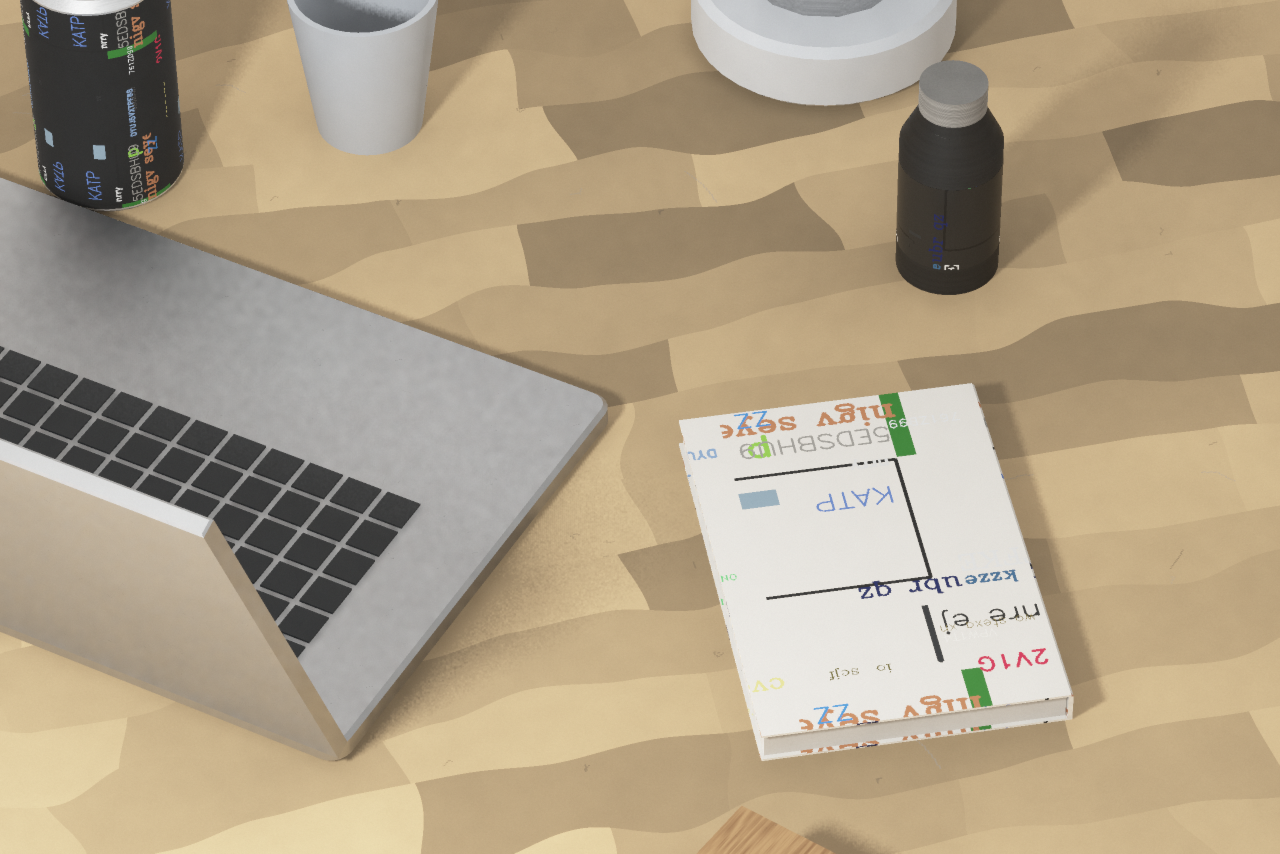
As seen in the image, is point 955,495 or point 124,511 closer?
point 124,511

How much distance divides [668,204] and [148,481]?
0.29 meters

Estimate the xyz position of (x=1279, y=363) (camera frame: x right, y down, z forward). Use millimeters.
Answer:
(279, -28, 2439)

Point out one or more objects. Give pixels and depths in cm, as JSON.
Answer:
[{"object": "bottle", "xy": [949, 183], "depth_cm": 242.8}, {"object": "book", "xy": [872, 572], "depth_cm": 232.8}]

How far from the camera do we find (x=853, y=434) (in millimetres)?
2388

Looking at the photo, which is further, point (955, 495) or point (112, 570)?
point (955, 495)

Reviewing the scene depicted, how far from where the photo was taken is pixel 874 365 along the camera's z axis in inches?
96.09

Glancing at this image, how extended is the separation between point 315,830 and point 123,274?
336 mm

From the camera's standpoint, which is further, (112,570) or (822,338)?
(822,338)

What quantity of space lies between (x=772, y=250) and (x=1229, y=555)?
27.1cm

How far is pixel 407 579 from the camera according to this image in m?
2.33

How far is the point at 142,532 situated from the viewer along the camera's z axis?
210.7 centimetres

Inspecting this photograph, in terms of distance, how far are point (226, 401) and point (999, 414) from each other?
1.095ft

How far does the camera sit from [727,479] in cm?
236.9

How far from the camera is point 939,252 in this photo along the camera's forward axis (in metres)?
2.46

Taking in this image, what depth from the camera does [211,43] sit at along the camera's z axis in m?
2.60

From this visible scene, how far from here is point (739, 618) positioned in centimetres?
230.9

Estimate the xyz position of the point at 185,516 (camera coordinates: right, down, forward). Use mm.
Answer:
(-169, 33, 2081)
